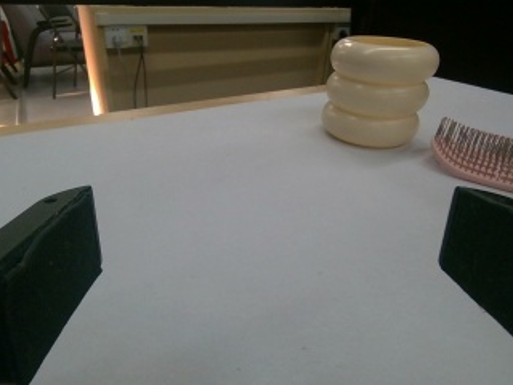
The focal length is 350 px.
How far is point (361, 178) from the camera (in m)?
0.307
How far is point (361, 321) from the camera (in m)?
0.174
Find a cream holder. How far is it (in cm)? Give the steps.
Position in the image: (383, 66)
Edge pixels: (327, 83), (427, 99)
Size in pixels = √((427 − 327)² + (99 − 83)²) = 101 px
Real size ≈ 9.9 cm
Distance from the camera = focal length × real size / size in pixels = 350 × 9.9 / 101 = 34.3 cm
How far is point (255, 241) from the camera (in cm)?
22.7
